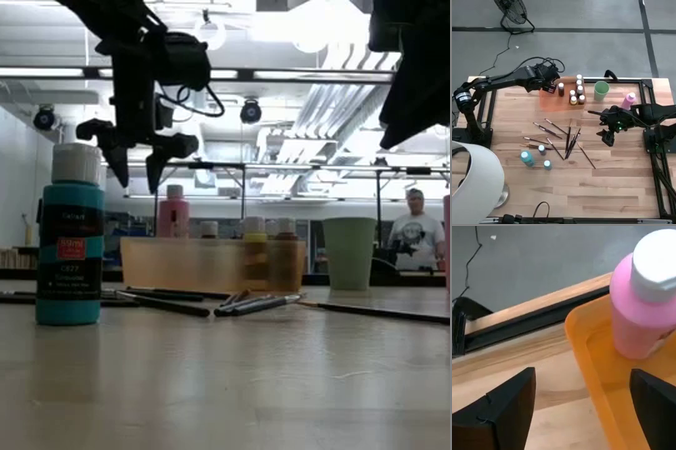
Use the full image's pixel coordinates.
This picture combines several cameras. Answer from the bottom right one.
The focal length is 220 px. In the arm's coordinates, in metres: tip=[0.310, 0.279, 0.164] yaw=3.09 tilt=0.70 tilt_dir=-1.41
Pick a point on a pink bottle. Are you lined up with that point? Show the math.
Pink bottle: pixel (655, 295)
Spot straight below the gripper: (592, 399)
Gap right in the image ≈ 0.037 m
Gap up in the image ≈ 0.039 m
Image right, in the arm's axes = (cos(yaw), sin(yaw)) = (cos(3.09), sin(3.09)) = (-0.999, 0.052)
Image up, in the arm's axes = (-sin(yaw), cos(yaw)) = (-0.052, -0.999)
Move = gap right × image right + gap up × image up = 0.037 × (-0.999, 0.052) + 0.039 × (-0.052, -0.999) = (-0.039, -0.037) m
New position = tip + move = (0.310, 0.279) + (-0.039, -0.037) = (0.271, 0.242) m
Length of the move = √((-0.039)² + (-0.037)²) = 0.054 m
Lined up (within 0.02 m)? 0.054 ≥ 0.02, so no
